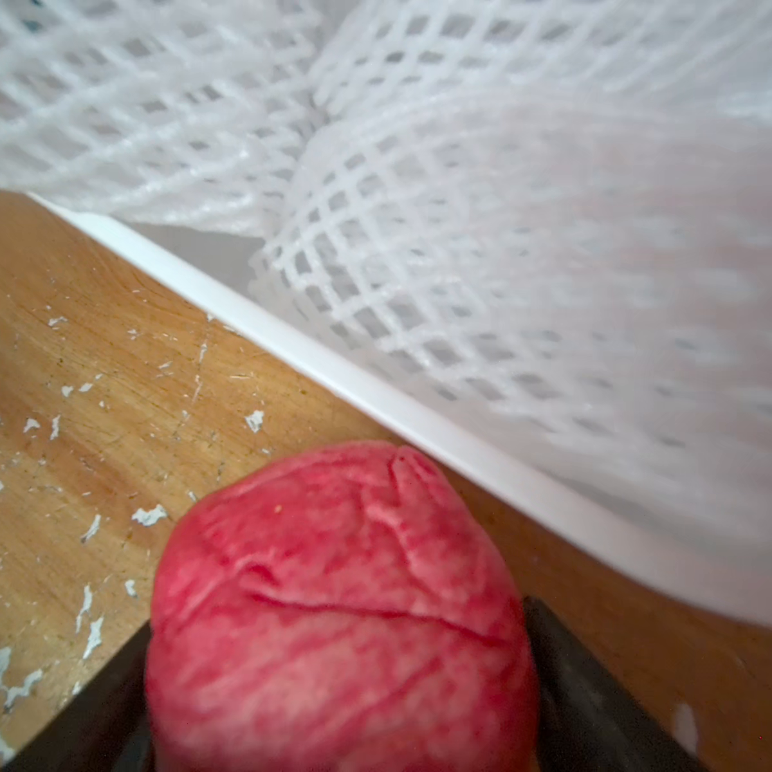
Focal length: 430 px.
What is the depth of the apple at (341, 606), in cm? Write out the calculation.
Physical size ~ 6.2 cm
Opposite edges: (152, 606), (521, 606)
Apparent size = 521 - 152 = 369 px
Depth = focal length * physical size / apparent size = 430 * 6.2 / 369 = 7.2 cm
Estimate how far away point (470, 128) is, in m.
0.088
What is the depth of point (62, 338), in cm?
17.8
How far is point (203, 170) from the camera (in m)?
0.097
